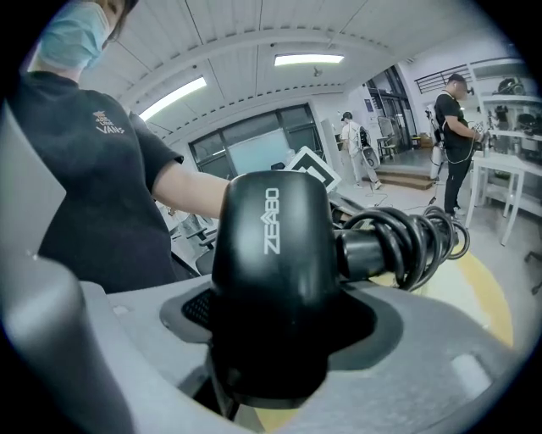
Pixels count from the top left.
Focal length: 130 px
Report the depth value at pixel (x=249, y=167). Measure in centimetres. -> 362.1 centimetres
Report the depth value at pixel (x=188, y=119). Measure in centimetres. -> 238.0 centimetres
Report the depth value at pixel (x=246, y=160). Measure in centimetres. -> 355.9 centimetres
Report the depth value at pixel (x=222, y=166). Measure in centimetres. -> 353.4 centimetres
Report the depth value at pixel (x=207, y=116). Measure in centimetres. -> 266.8 centimetres
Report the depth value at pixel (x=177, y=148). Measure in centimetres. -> 297.7 centimetres
